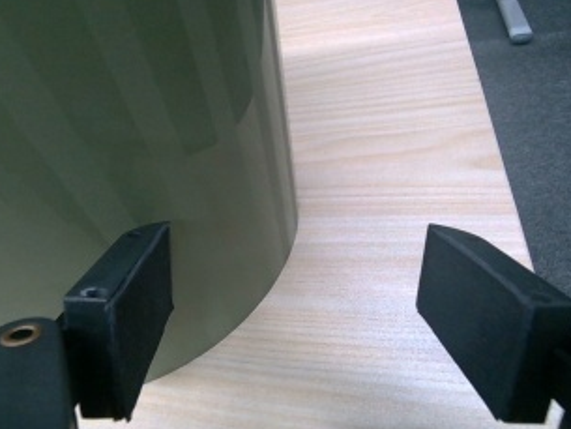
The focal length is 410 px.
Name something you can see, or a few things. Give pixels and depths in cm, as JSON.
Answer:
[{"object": "bucket wall", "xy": [64, 143], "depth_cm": 7.8}]

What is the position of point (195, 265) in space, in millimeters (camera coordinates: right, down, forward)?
(-27, 15, 121)

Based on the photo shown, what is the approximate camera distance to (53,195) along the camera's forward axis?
8.3cm

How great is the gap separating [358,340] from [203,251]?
6.3 cm

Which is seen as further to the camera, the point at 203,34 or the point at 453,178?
the point at 453,178

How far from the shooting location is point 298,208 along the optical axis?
0.634 feet

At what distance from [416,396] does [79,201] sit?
0.364 ft

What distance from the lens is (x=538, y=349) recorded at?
0.070 m

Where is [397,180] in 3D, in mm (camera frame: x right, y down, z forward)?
(52, -16, 194)

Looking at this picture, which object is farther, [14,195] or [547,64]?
[547,64]

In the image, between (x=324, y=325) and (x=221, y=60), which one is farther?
(x=324, y=325)

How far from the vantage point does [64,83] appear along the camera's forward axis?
0.234ft

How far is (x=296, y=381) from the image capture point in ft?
0.446

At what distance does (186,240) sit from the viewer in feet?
0.374

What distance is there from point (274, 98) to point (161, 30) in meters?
0.052

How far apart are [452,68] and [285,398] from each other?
0.707ft

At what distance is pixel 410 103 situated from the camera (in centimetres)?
23.5

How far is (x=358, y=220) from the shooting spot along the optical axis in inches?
7.16
